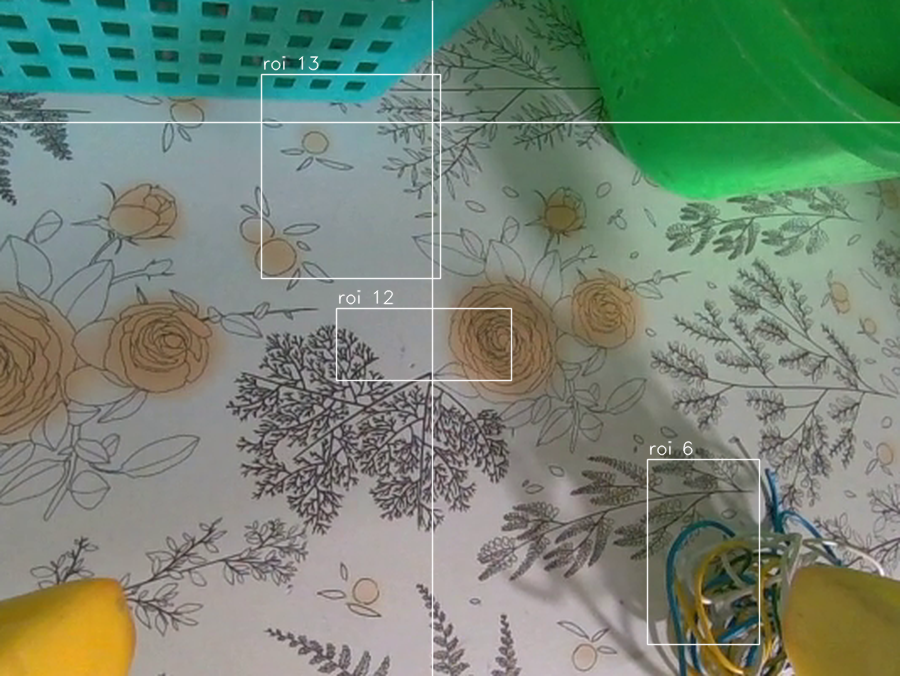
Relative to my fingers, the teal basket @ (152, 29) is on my left.
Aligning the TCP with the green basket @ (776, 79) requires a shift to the right.
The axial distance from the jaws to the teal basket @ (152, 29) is 101 millimetres.
